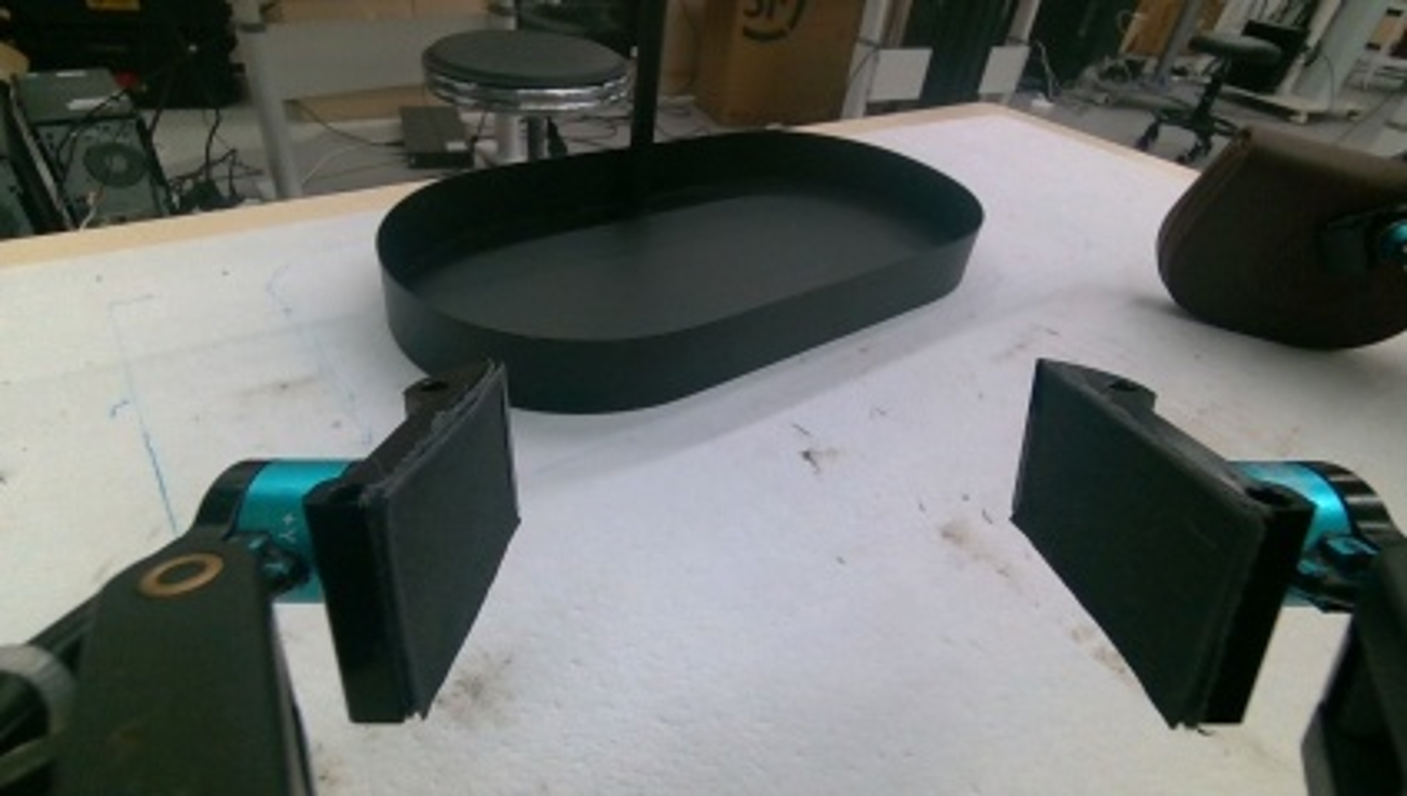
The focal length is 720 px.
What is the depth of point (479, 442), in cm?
9.4
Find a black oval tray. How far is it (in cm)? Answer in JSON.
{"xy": [632, 273], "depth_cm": 33.0}
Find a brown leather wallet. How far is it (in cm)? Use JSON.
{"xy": [1282, 257], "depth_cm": 31.8}
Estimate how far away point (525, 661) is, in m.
0.17
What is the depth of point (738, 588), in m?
0.20
